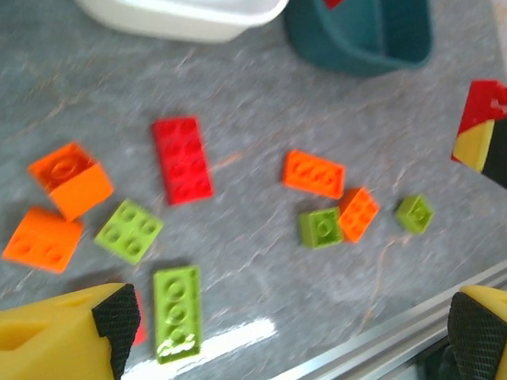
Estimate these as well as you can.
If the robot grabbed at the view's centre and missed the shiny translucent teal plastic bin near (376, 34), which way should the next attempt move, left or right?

Right.

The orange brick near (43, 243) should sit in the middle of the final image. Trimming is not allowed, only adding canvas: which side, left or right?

Left.

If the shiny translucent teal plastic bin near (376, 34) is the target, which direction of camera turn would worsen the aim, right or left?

Left.

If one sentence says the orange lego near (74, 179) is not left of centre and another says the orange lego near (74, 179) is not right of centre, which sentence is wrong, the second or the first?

The first.

